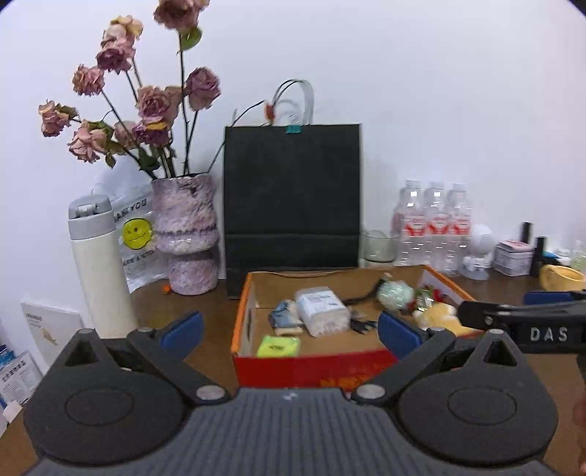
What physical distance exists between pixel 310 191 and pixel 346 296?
0.198m

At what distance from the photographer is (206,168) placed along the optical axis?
555 millimetres

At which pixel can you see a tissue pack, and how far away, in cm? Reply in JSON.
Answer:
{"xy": [322, 311], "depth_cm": 38.9}

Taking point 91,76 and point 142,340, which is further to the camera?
point 91,76

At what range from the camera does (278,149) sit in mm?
462

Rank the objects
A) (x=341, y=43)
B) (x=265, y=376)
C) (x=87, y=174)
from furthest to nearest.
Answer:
(x=87, y=174), (x=341, y=43), (x=265, y=376)

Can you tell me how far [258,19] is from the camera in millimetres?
461

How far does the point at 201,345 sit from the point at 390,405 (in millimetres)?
368

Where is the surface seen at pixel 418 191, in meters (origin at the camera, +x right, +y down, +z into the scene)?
(0.279, -0.120, 0.555)

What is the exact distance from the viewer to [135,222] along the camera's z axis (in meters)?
0.521

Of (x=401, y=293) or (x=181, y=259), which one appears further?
(x=181, y=259)

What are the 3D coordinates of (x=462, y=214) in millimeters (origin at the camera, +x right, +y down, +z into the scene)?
(393, -73, 544)

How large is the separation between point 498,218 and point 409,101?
1.305 feet

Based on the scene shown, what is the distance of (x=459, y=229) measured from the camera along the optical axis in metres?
0.544

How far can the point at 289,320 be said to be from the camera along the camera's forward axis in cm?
39.6

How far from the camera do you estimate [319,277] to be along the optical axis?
468 millimetres

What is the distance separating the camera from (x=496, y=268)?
60.0 centimetres

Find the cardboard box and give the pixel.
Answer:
[249,304]

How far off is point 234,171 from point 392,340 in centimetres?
41.6
